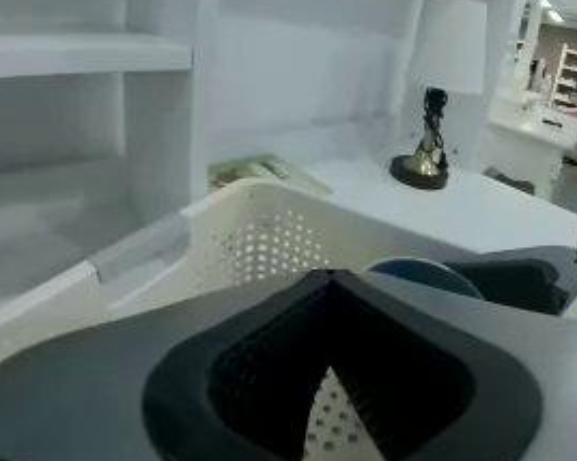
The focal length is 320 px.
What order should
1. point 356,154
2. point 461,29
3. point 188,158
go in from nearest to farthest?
point 188,158, point 461,29, point 356,154

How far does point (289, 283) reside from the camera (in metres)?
0.114

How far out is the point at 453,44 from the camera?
1.516 ft

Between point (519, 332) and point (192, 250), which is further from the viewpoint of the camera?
point (192, 250)

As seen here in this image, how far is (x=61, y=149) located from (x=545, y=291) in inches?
19.80

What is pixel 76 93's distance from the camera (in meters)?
0.348

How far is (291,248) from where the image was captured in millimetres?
308

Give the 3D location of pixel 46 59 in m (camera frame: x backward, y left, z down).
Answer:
(-0.140, 0.136, -0.081)

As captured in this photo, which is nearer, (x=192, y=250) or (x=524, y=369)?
(x=524, y=369)

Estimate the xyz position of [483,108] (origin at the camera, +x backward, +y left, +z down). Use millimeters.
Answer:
(-646, -462, -262)

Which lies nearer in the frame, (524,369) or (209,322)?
(524,369)

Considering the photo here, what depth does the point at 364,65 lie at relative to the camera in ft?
2.116

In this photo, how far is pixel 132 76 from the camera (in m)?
0.320

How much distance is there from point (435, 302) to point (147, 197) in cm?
33.7

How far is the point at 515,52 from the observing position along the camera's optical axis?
1208mm

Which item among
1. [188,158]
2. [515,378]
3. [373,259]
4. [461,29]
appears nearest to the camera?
[515,378]

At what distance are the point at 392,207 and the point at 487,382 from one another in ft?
1.761

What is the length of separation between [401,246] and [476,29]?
1.575ft

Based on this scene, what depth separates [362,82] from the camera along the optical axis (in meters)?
0.674

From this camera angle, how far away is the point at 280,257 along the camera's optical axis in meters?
0.318

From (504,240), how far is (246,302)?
22.16 inches

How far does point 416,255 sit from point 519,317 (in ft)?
0.598

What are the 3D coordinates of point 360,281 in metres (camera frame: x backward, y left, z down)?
(-0.113, -0.024, 0.018)
